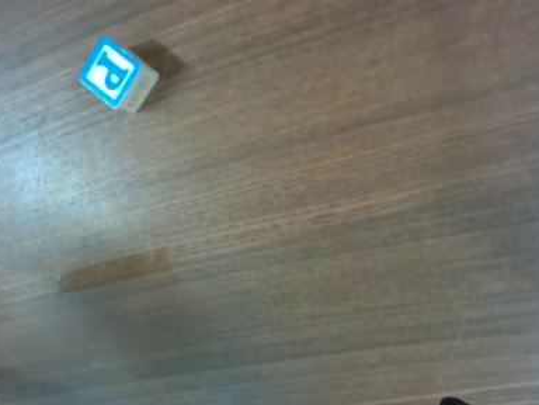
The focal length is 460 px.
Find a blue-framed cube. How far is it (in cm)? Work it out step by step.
Pixel: (120, 78)
Edge pixels: (90, 58), (146, 96)
Apparent span = sqrt((146 - 90)^2 + (96 - 58)^2) = 68 px
True span: about 3.8 cm
Distance from the camera = focal length * true span / apparent span = 460 * 3.8 / 68 = 25.7 cm
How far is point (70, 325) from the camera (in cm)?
33.4
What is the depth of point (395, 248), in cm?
27.0
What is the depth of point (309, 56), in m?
0.26
